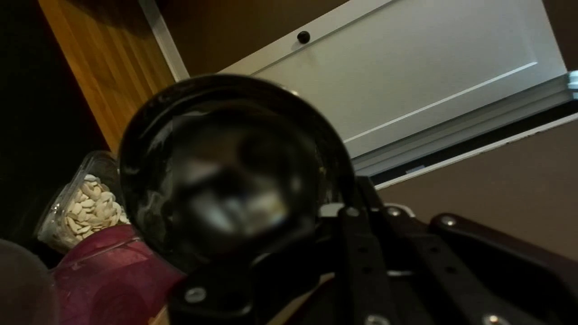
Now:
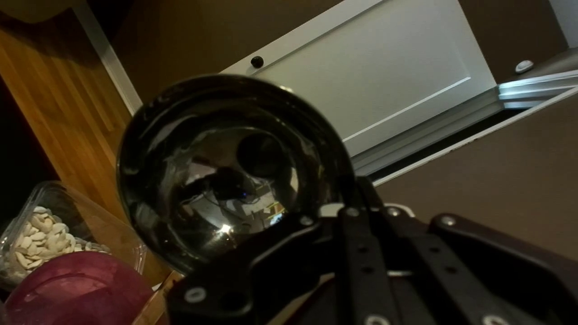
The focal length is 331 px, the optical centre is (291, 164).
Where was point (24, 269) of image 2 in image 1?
[74, 234]
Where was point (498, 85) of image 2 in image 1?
[569, 73]
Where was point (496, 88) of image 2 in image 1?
[566, 75]
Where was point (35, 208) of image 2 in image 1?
[86, 176]
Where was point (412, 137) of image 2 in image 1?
[463, 125]
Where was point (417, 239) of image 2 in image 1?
on the gripper
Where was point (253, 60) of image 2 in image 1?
[299, 35]
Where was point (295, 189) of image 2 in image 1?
moved
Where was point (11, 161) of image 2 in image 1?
[65, 129]
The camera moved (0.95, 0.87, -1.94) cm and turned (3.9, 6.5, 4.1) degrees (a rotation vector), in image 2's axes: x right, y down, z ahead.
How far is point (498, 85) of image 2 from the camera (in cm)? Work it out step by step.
Same point in image 1: (569, 73)
Lens distortion: small
Corrected for the turn = (569, 73) rotated by (-3.9, -6.5, -4.1) degrees = (501, 87)
Disparity in x = 501 - 498 = 3 px, too small to triangulate
Depth ≈ 230.8 cm
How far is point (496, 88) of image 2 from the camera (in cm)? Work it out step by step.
Same point in image 1: (566, 75)
Lens distortion: small
Corrected for the turn = (566, 75) rotated by (-3.9, -6.5, -4.1) degrees = (499, 89)
Disparity in x = 499 - 496 = 3 px, too small to triangulate
Depth ≈ 231.3 cm
